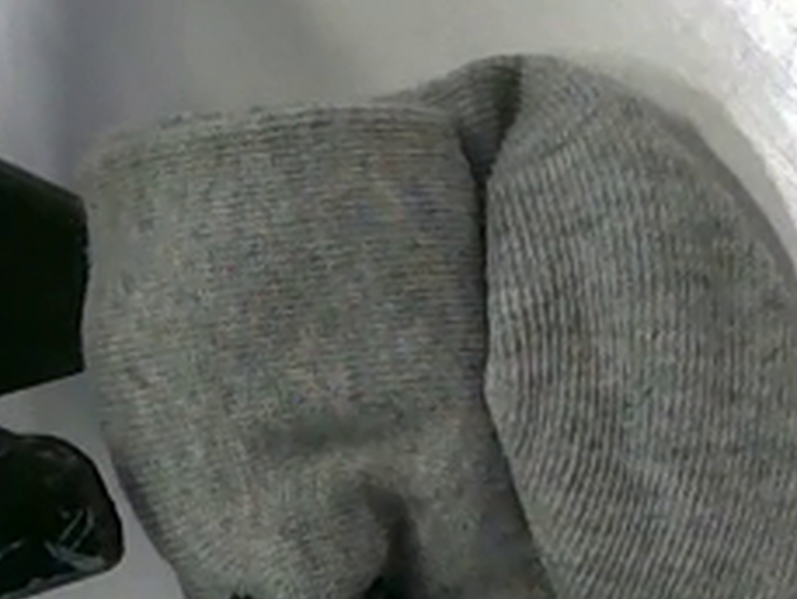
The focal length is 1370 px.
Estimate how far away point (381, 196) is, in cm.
12.6
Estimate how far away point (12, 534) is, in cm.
13.6
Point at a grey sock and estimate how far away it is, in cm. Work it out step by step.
Position in the image: (468, 339)
Opposite edges: (99, 164), (796, 592)
Size in the image = sqrt((796 - 99)^2 + (592 - 164)^2) = 818 px
Physical size ≈ 7.7 cm
Distance from the camera = focal length * physical size / size in the image = 1370 * 7.7 / 818 = 12.9 cm
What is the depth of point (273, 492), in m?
0.127
